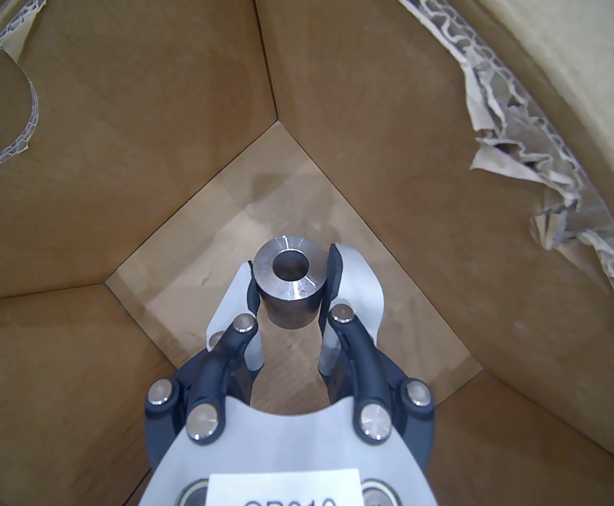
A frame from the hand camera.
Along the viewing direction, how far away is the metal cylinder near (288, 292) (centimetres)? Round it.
10cm.
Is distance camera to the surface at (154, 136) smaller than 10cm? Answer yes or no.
No.
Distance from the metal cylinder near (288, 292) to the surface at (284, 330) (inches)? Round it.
5in.
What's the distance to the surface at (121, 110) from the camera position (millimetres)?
100mm.
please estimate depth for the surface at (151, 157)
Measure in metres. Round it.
0.14m.
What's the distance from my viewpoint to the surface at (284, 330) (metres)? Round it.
0.21m.
